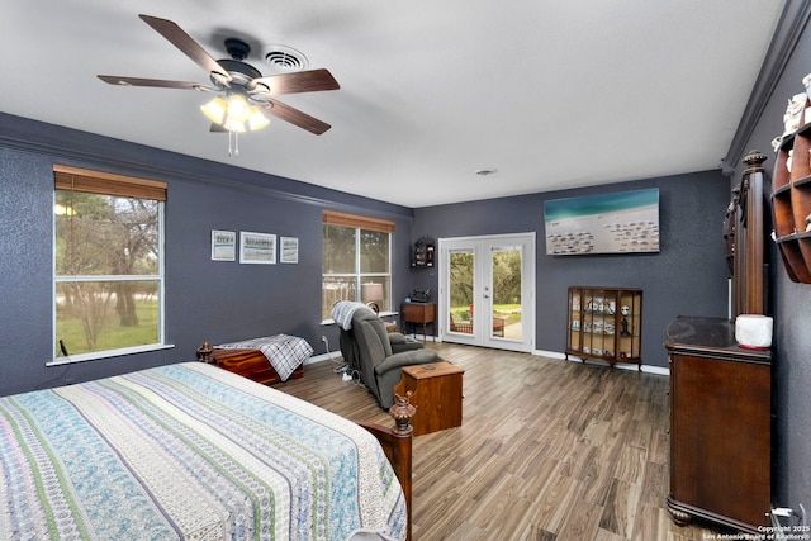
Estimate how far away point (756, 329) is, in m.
1.77
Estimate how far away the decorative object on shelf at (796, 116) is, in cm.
120.8
